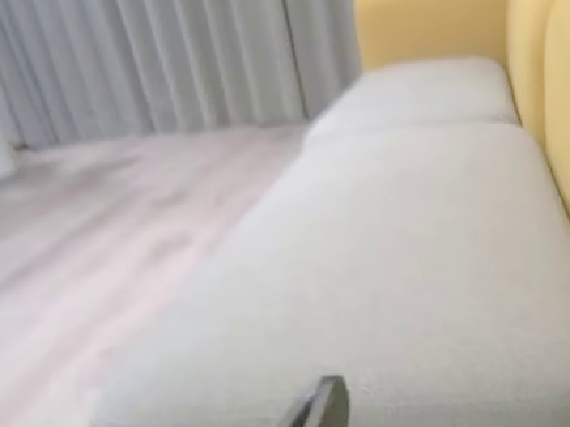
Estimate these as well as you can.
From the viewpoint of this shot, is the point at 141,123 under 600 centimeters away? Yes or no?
yes
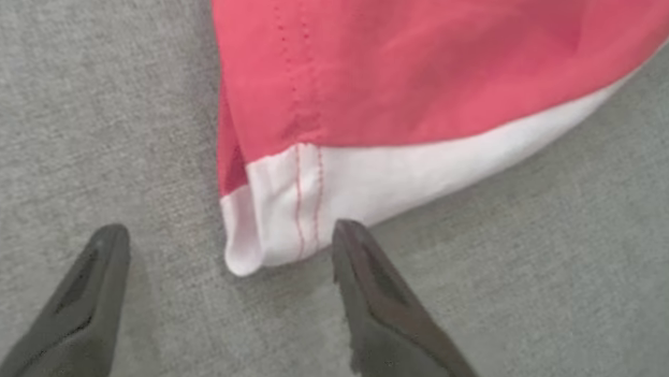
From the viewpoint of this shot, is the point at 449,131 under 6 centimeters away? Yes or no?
no
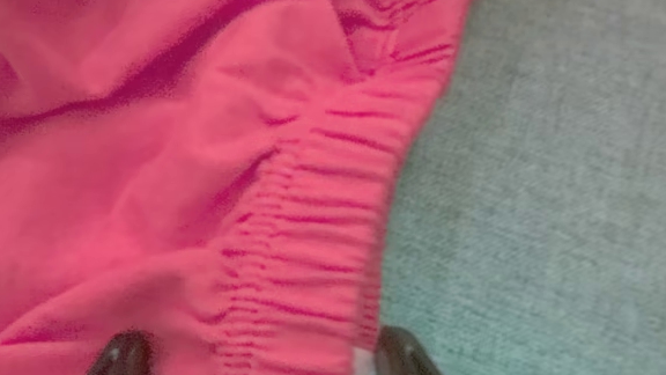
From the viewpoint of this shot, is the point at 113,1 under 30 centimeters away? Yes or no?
yes
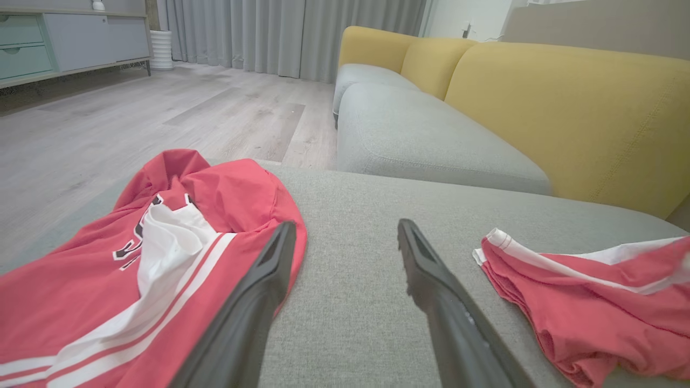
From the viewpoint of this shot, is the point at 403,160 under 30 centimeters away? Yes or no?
no
